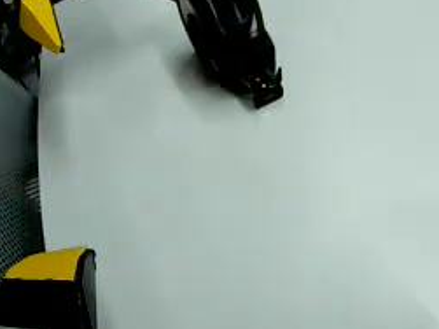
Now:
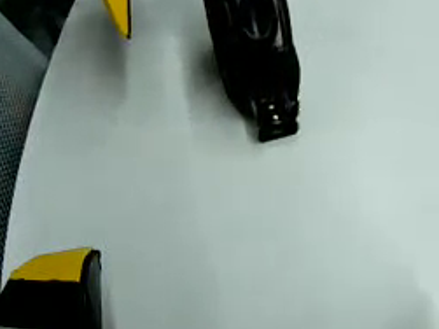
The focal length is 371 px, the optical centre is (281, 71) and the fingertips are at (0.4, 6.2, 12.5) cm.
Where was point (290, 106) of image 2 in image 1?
[274, 75]
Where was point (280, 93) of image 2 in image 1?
[263, 70]
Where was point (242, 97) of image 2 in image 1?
[232, 77]
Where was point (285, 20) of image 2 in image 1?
[257, 9]
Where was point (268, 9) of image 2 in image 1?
[244, 0]
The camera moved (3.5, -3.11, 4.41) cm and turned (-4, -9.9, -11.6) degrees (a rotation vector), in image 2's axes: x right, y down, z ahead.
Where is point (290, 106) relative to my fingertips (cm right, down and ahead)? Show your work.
In image 1: (274, 75)
Lens distortion: small
Without the rotation = (274, 75) rotated by (4, 9.9, 11.6) degrees = (340, 54)
Parallax in y = 54 - 106 = -52 px
Pixels from centre = 54 - 71 = -17 px
Depth = (focal length * move down - pixels from centre * move ahead) / parallax = (371 * (-3.11) - (-17) * 4.41) / (-52) = (-1153.81 - (-74.97)) / (-52) = -1078.84 / (-52) = 20.7 cm
Right of the camera = (x - centre x) * depth / focal length = (290 - 281) * 20.7 / 371 = 0.5 cm
Down from the camera = (y - centre y) * depth / focal length = (106 - 71) * 20.7 / 371 = 2.0 cm
Offset = (right, down, depth) - fingertips = (0.5, 2.0, 20.7) - (0.4, 6.2, 12.5) = (0.1, -4.2, 8.2) cm
Between the fingers? no
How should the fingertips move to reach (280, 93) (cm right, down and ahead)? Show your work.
In image 1: (263, 70)
Lens distortion: small
Without the rotation = (263, 70) rotated by (4, 9.9, 11.6) degrees = (330, 47)
Parallax in x = 330 - 280 = 50 px
Pixels from centre = 330 - 281 = 49 px
Depth = (focal length * move right - pixels from centre * move ahead) / parallax = (371 * 3.5 - 49 * 4.41) / 50 = (1298.5 - 216.09) / 50 = 1082.41 / 50 = 21.6 cm
Right of the camera = (x - centre x) * depth / focal length = (280 - 281) * 21.6 / 371 = -0.1 cm
Down from the camera = (y - centre y) * depth / focal length = (93 - 71) * 21.6 / 371 = 1.3 cm
Offset = (right, down, depth) - fingertips = (-0.1, 1.3, 21.6) - (0.4, 6.2, 12.5) = (-0.5, -4.9, 9.1) cm
Between the fingers? no
